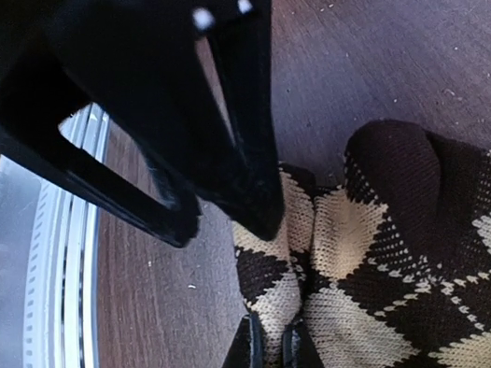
Gripper-view vertical move to the tan-and-brown cloth at [418, 268] - Up
sideways move to the tan-and-brown cloth at [418, 268] - 39mm to the right
